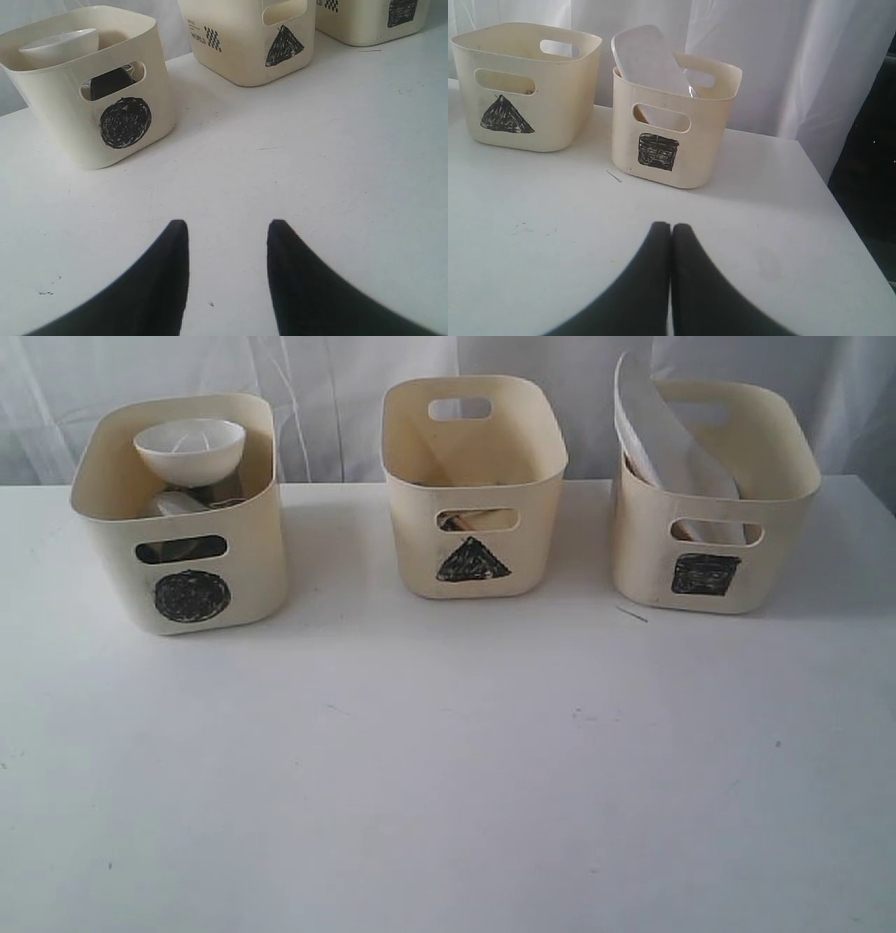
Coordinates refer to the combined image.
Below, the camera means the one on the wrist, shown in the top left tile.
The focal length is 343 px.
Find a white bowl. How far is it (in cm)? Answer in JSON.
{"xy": [57, 47], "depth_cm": 47.7}
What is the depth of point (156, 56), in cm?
40.1
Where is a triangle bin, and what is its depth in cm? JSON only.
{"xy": [246, 37], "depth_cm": 48.6}
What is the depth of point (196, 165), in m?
0.415
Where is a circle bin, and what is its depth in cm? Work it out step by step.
Location: (91, 91)
Edges: (31, 107), (165, 63)
Apparent size = √((165 − 31)² + (107 − 63)²) = 141 px
Physical size ≈ 15.7 cm
Distance = focal length × physical size ÷ apparent size = 343 × 15.7 ÷ 141 = 38.2 cm
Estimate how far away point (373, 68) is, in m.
0.535
